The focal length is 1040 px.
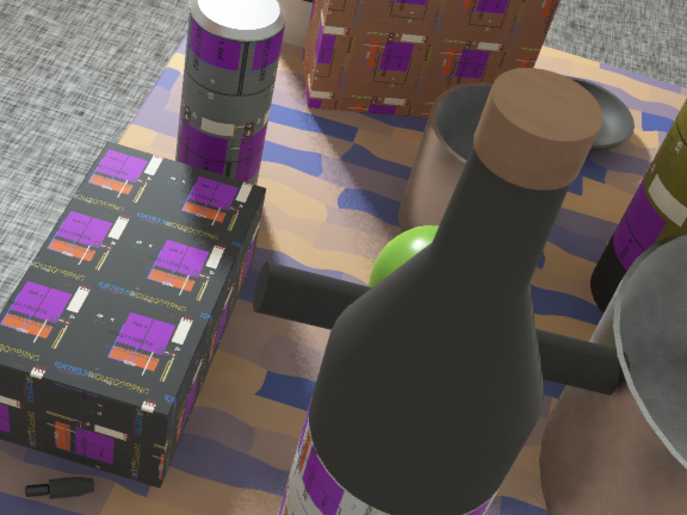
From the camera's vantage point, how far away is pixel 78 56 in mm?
1728

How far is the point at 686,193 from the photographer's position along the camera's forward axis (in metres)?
0.567

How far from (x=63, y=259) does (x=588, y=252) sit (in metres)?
0.347

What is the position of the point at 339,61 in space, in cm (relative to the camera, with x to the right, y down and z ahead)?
(-0.3, -13.4, 70.7)

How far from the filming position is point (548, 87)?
0.905 feet

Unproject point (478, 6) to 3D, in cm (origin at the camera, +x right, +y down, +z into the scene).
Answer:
(8.9, -16.6, 68.5)

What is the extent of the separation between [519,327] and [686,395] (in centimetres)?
33.6

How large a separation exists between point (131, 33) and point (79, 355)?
141.2 cm

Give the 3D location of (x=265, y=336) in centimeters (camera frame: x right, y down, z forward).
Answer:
(-4.4, 4.5, 58.7)

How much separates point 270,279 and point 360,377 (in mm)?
103

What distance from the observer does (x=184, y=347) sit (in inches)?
19.37

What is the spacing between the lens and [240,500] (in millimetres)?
513

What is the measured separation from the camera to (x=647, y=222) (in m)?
0.598

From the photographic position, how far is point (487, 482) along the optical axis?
1.133 ft

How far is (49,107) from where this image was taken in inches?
64.10

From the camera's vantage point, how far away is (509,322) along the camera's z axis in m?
0.311

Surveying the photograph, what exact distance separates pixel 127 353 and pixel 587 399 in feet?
0.725
